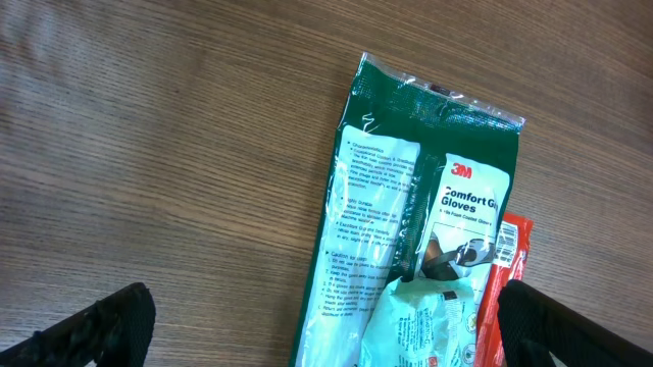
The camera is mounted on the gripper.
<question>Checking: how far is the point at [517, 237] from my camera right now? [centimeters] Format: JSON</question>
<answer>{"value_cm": 24.2}</answer>
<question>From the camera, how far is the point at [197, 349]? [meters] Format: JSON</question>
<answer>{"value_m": 0.193}</answer>
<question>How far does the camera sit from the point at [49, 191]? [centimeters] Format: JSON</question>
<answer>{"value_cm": 17.3}</answer>
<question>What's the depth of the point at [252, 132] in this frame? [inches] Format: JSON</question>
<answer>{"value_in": 7.9}</answer>
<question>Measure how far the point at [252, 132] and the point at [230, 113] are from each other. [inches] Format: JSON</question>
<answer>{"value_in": 0.7}</answer>
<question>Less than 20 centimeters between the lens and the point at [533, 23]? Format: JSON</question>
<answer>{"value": false}</answer>
